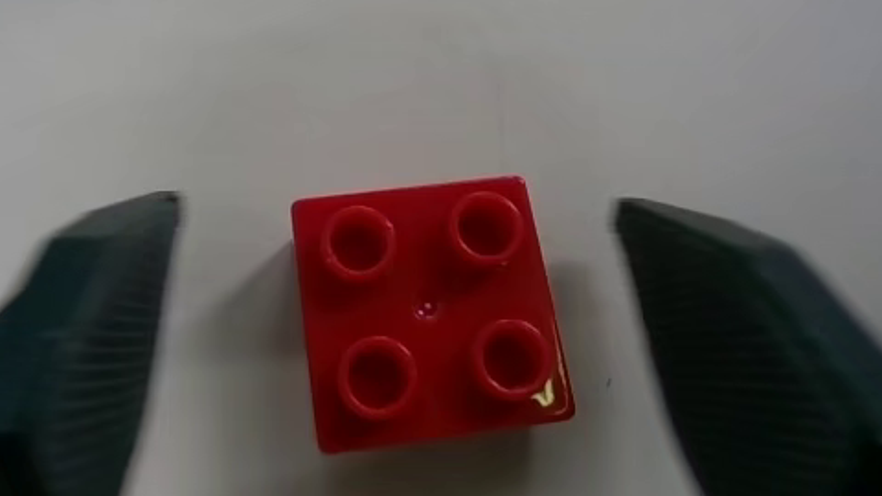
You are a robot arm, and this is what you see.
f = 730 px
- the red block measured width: 3 cm
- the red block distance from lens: 9 cm
